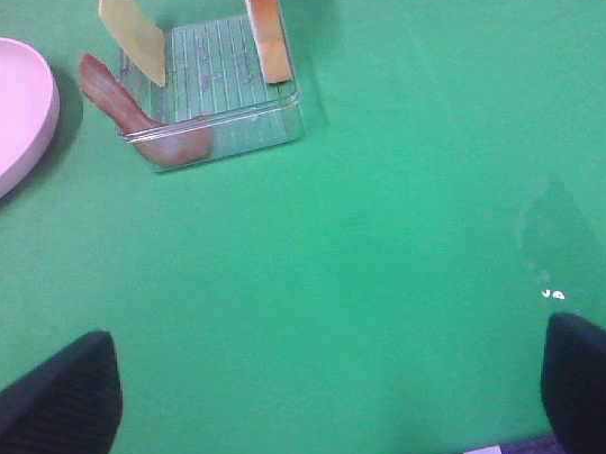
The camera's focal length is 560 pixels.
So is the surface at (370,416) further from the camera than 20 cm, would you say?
Yes
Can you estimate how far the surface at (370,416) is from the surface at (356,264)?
About 9.6 cm
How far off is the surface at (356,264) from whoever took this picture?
About 36.6 cm
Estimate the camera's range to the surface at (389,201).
About 38.8 cm
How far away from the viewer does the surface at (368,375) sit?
About 32.6 cm
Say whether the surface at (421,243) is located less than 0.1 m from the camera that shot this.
No
